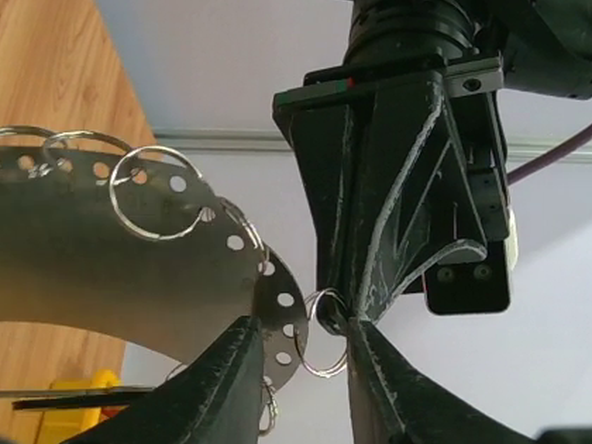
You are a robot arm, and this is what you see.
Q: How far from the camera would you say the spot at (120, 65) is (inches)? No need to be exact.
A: The camera is 33 in from the spot at (120, 65).
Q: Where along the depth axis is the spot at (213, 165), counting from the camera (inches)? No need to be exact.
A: 41 in or so.
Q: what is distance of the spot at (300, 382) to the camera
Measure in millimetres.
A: 854 mm, roughly.
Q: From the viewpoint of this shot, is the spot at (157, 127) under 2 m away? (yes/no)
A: yes
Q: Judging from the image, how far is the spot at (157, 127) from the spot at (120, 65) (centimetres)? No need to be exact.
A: Approximately 20 cm.
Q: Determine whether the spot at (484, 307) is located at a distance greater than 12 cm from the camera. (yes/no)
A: yes
